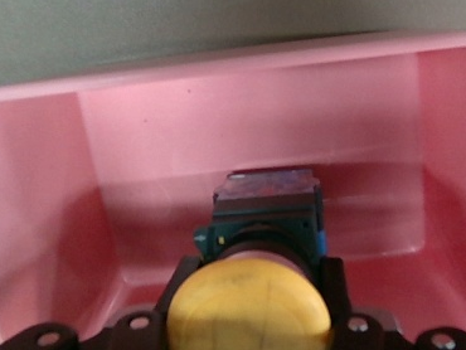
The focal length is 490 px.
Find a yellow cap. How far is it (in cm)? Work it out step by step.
Location: (247, 319)
Endpoints: (168, 334), (328, 334)
Apparent size = 328 - 168 = 160 px
True size ≈ 3.7 cm
Depth = focal length × true size / apparent size = 490 × 3.7 / 160 = 11.3 cm
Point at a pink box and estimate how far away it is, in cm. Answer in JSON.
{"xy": [73, 183], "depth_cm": 16.8}
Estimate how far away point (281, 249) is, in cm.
13.0
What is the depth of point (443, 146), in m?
0.173
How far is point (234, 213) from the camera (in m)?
0.151
